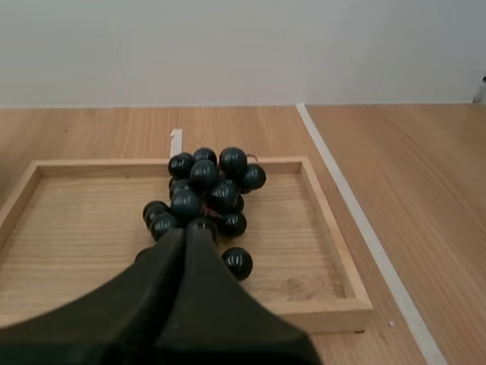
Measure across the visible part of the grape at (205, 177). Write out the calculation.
Physical size ≈ 2.1 cm
Edges: (193, 165), (213, 184)
Size in the image = √((213 - 193)² + (184 - 165)²) = 28 px
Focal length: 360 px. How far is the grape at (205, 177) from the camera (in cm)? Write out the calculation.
Distance from the camera = focal length · physical size / size in the image = 360 · 2.1 / 28 = 27.0 cm
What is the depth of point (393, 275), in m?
0.266
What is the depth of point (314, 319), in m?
0.220
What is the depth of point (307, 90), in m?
0.486
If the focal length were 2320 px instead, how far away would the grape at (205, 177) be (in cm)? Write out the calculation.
Distance from the camera = focal length · physical size / size in the image = 2320 · 2.1 / 28 = 174.0 cm
